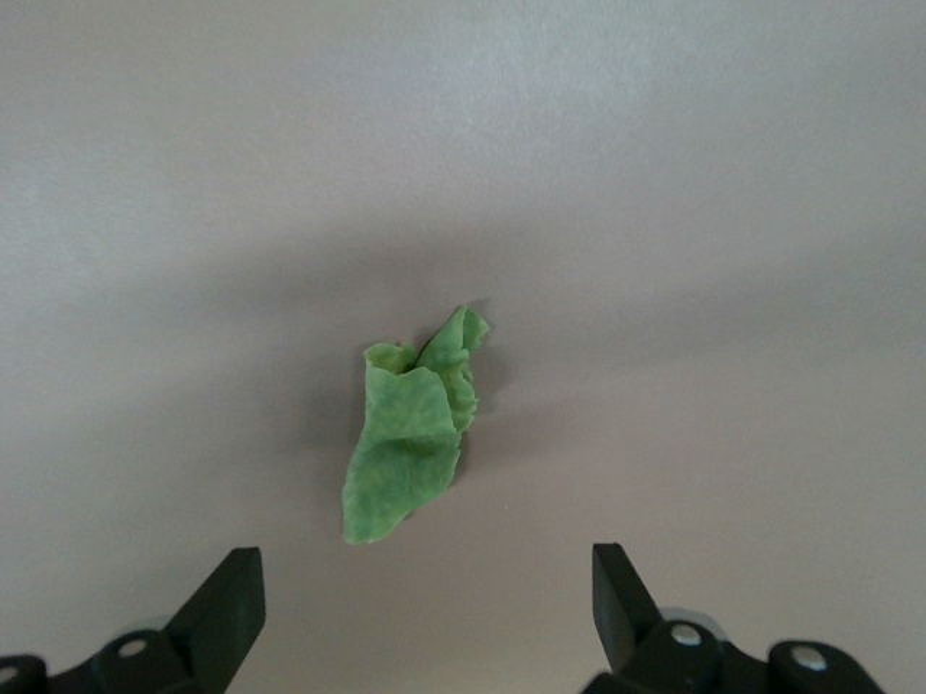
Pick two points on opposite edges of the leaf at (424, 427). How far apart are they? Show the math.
True size ~ 5.0 cm
Opposite edges: (365, 418), (460, 433)
Size in pixels = sqrt((460 - 365)**2 + (433 - 418)**2) = 96 px
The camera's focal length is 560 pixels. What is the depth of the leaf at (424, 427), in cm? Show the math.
Depth = focal length * true size / size in pixels = 560 * 5.0 / 96 = 29.2 cm
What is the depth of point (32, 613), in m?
0.342
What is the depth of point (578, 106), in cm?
24.9
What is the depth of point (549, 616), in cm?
34.0
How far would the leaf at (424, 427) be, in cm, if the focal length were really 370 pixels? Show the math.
Depth = focal length * true size / size in pixels = 370 * 5.0 / 96 = 19.3 cm
